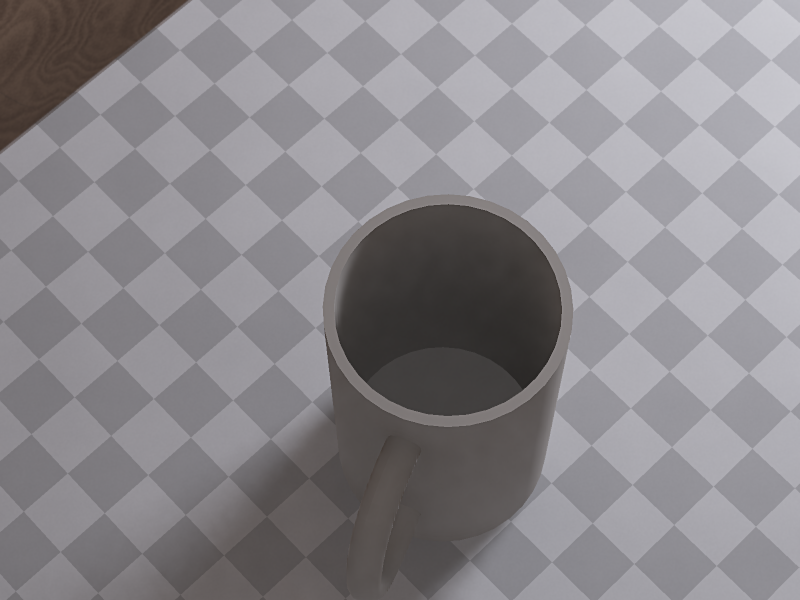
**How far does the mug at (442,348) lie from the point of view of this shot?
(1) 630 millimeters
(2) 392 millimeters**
1

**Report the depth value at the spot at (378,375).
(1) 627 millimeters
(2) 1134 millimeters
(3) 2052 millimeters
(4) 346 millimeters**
1

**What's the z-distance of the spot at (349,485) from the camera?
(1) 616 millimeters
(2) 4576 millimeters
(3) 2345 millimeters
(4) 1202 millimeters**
1

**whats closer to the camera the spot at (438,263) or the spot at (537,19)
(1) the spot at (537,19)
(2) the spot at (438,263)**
2

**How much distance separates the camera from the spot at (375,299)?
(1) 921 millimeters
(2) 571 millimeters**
2

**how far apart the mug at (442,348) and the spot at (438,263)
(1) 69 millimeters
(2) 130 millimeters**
1

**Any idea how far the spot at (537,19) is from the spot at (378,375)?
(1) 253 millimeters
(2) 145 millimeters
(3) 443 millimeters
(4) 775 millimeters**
2

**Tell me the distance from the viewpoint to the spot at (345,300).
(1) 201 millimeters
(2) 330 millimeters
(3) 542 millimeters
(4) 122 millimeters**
3

